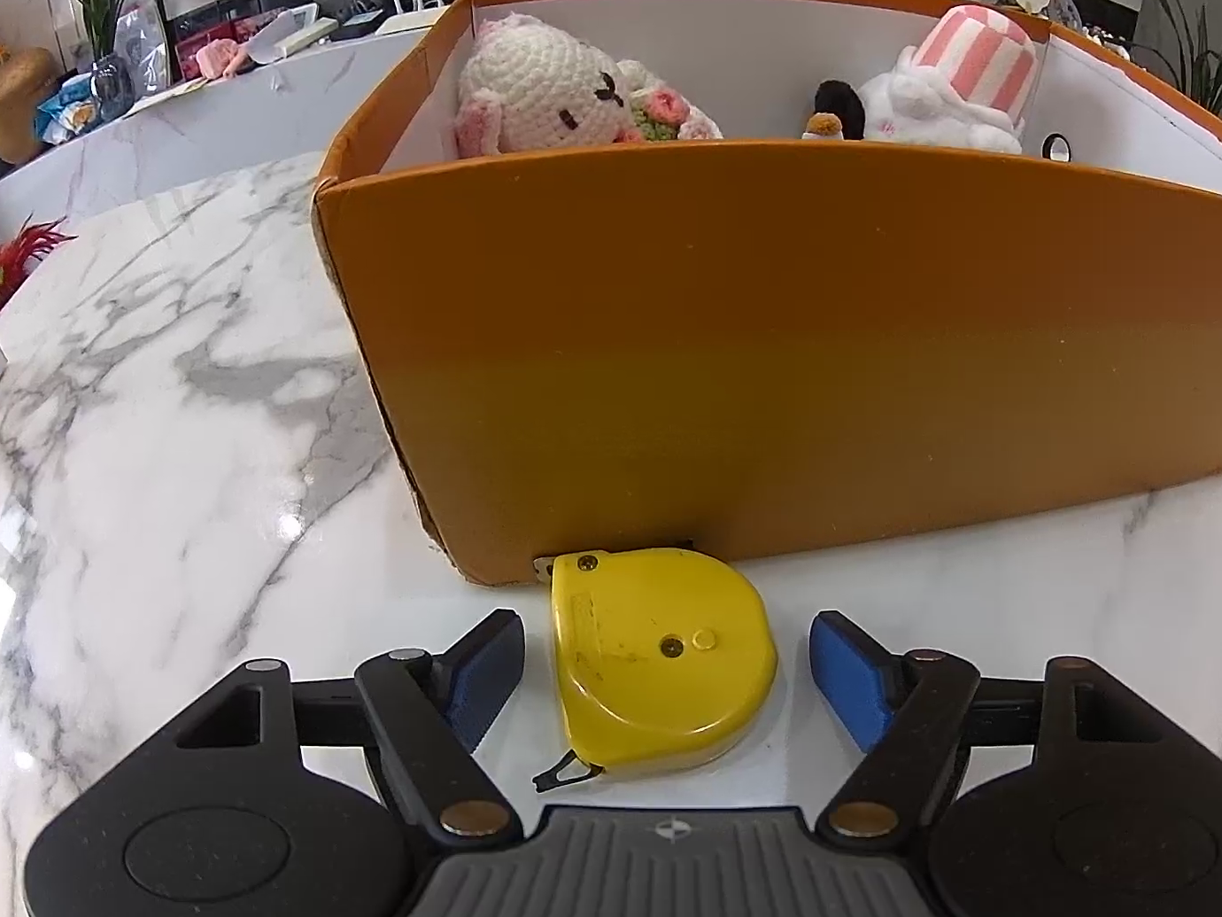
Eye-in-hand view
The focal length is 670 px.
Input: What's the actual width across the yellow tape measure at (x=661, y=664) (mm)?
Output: 43 mm, roughly.
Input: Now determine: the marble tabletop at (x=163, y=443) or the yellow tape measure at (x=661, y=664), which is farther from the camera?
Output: the marble tabletop
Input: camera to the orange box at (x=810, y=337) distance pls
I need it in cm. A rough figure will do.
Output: I'd say 11 cm.
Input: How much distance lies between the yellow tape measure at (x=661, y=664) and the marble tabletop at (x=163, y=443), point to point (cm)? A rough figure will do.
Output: I get 20 cm.
